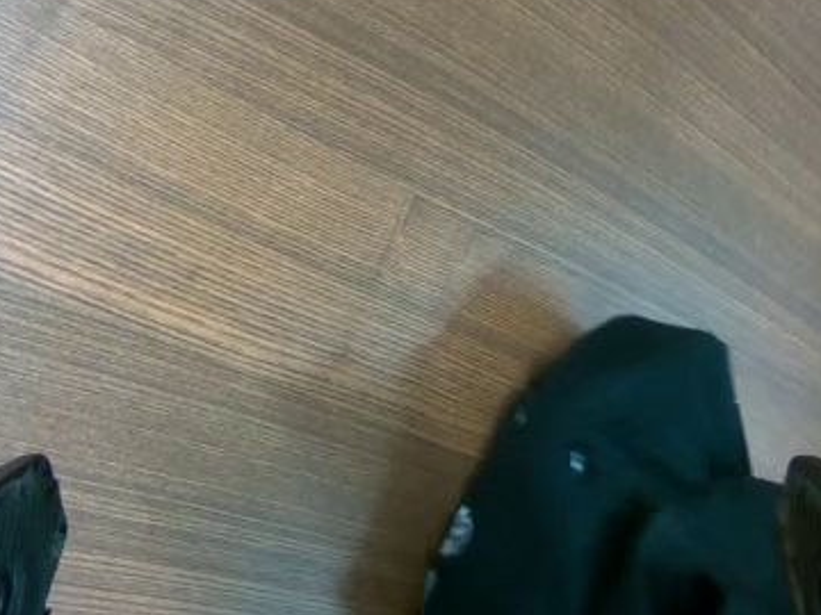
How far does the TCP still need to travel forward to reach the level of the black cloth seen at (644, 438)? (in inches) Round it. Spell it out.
eight inches
